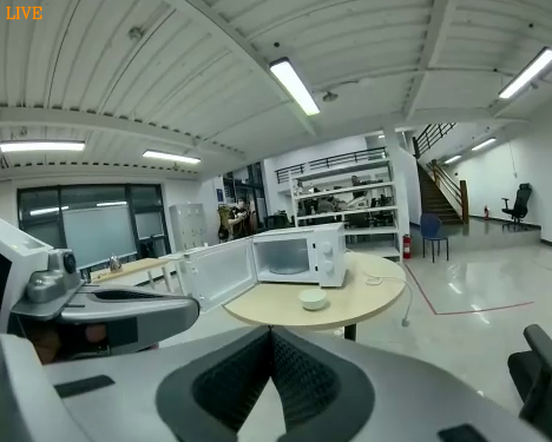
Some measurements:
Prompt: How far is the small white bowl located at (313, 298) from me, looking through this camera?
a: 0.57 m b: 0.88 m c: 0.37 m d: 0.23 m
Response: a

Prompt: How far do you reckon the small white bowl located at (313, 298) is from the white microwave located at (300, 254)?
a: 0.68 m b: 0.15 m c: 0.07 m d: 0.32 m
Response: d

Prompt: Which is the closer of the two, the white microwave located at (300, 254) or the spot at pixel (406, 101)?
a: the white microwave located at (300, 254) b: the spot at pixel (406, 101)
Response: a

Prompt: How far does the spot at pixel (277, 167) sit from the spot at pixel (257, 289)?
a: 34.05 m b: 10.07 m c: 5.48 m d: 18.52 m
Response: c

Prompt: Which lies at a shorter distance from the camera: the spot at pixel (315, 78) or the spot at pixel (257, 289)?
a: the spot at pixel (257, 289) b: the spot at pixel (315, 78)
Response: a

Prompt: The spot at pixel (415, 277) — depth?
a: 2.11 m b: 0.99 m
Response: a

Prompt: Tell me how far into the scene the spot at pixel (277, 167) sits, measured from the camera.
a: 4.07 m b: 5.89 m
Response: b

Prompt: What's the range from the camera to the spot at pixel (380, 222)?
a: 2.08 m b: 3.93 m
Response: b

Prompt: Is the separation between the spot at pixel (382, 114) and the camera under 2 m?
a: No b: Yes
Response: a

